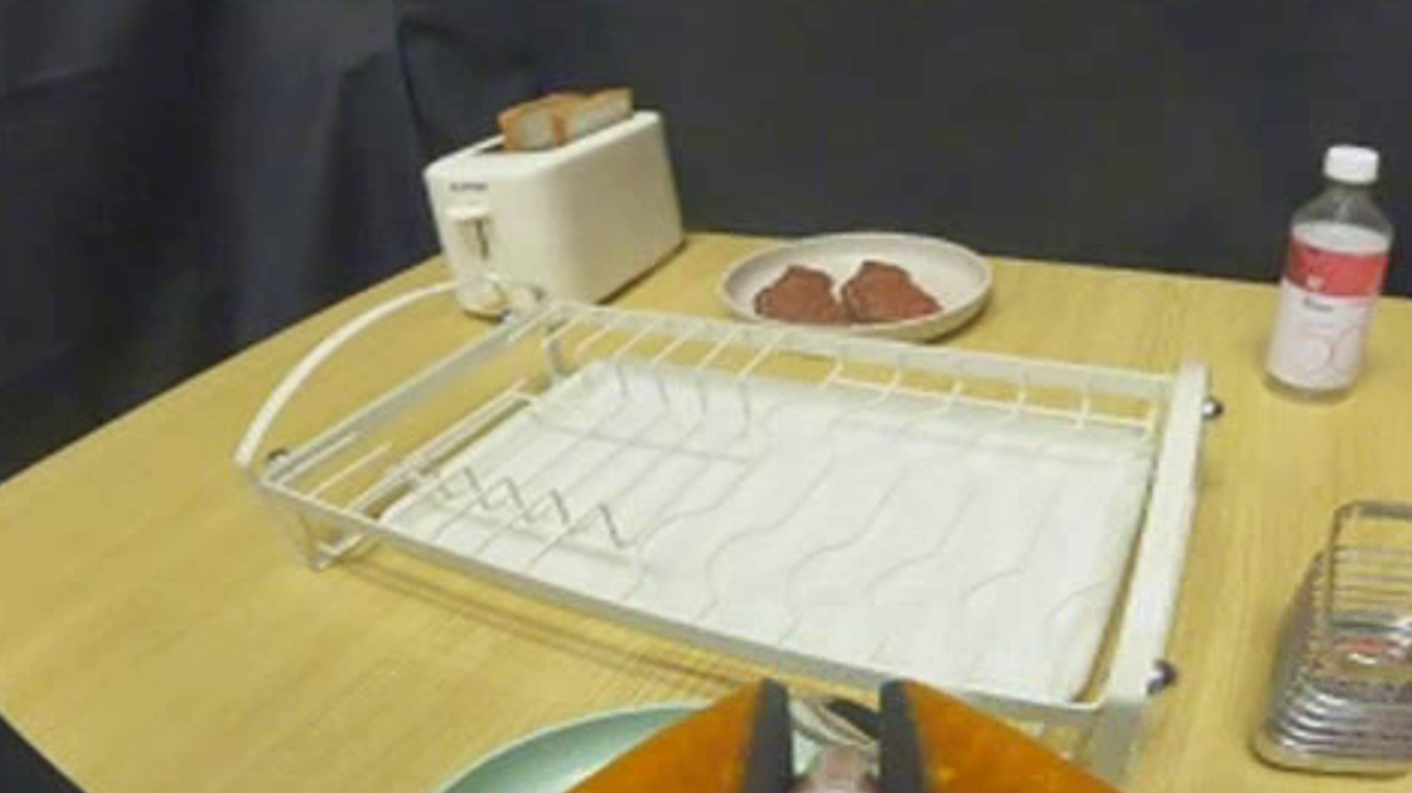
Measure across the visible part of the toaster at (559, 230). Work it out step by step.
True size ~ 13.1 cm
Edges: (544, 150), (573, 301)
Size in pixels = sqrt((573 - 544)**2 + (301 - 150)**2) = 154 px
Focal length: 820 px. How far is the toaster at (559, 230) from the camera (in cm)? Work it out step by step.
Depth = focal length * true size / size in pixels = 820 * 13.1 / 154 = 69.8 cm
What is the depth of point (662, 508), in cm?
47.2
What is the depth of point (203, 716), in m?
0.326
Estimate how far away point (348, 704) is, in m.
0.341
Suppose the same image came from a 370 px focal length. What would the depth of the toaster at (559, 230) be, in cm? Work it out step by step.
Depth = focal length * true size / size in pixels = 370 * 13.1 / 154 = 31.5 cm
